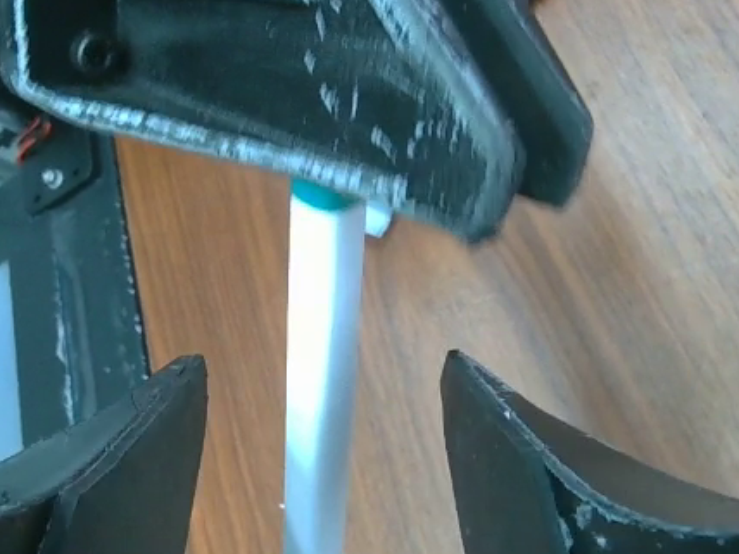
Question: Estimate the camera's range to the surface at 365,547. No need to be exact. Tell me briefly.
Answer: Estimated at 12 in.

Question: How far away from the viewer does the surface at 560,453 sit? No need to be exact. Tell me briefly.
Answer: It's roughly 4 in from the lens.

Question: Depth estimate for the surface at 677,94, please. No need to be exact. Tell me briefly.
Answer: 12 in from the camera.

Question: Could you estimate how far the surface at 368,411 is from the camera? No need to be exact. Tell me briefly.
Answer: It's 13 in away.

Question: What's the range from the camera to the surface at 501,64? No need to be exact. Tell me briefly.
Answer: Approximately 4 in.

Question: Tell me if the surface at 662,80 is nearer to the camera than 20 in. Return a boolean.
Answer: True

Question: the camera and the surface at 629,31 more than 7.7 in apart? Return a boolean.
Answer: True

